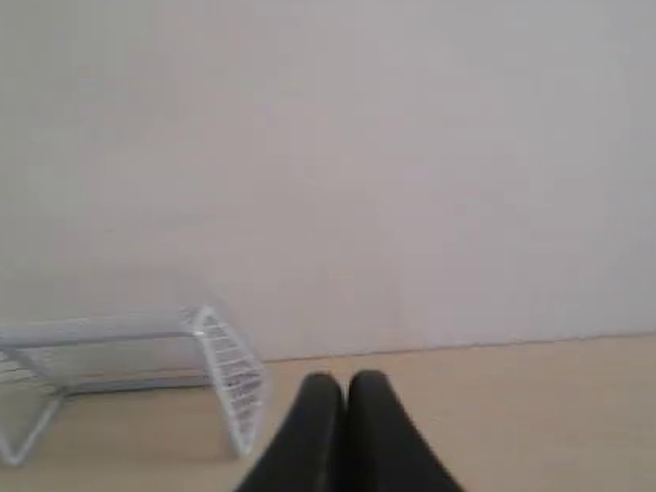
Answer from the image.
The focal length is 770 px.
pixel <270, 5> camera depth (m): 0.52
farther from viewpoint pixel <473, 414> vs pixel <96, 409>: pixel <96, 409>
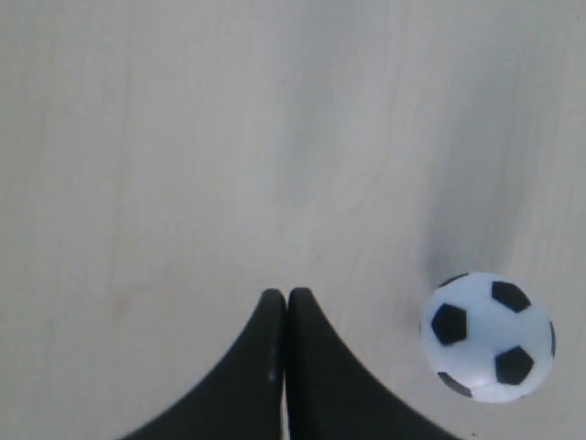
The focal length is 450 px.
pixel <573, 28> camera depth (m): 0.15
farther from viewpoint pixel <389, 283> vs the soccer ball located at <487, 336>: pixel <389, 283>
